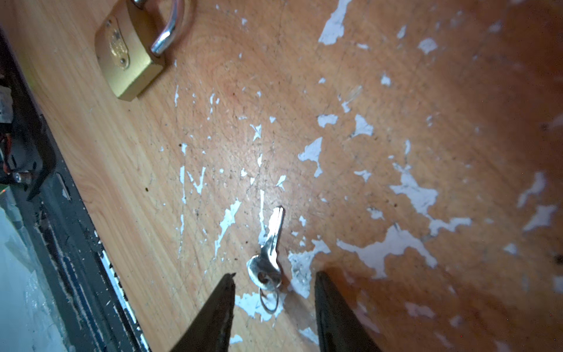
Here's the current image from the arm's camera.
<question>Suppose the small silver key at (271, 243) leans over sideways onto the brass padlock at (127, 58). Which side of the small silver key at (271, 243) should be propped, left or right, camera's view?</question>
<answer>Left.</answer>
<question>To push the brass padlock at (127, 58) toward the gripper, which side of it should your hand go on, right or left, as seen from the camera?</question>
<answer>Left.</answer>
